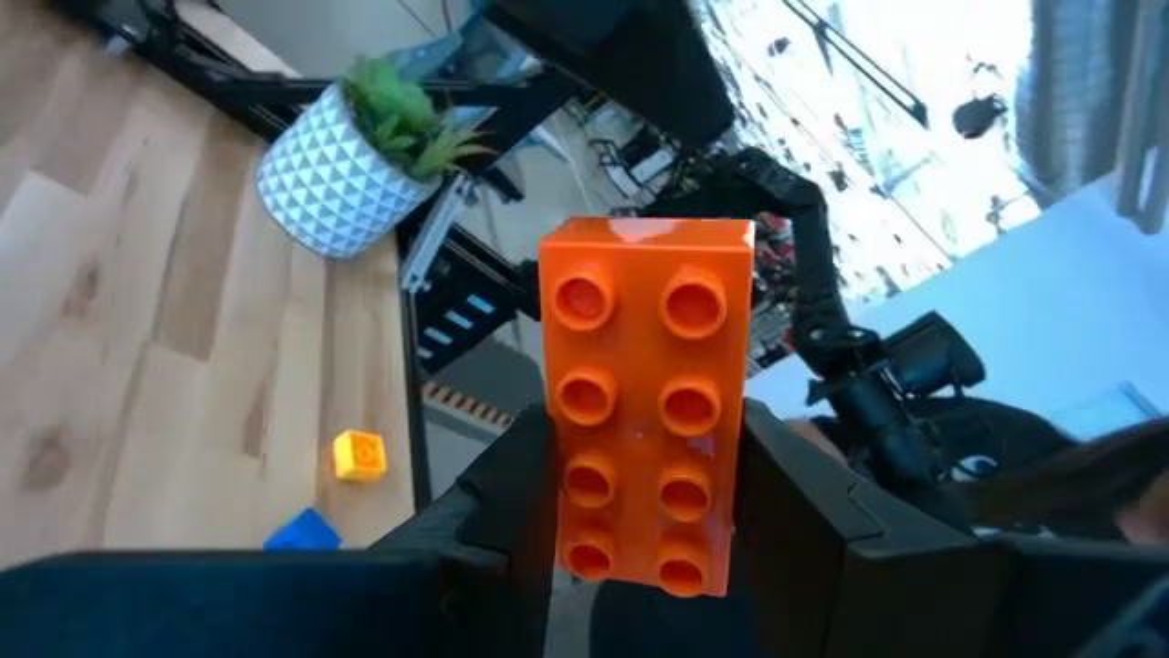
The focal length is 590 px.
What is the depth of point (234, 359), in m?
0.43
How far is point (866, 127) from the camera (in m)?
3.73
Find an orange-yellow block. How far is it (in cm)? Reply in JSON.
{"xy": [358, 448], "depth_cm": 45.2}
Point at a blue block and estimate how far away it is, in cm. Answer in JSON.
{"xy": [305, 532], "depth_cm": 36.7}
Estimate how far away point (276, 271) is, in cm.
51.4
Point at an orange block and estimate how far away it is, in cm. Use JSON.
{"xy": [643, 276], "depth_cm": 8.6}
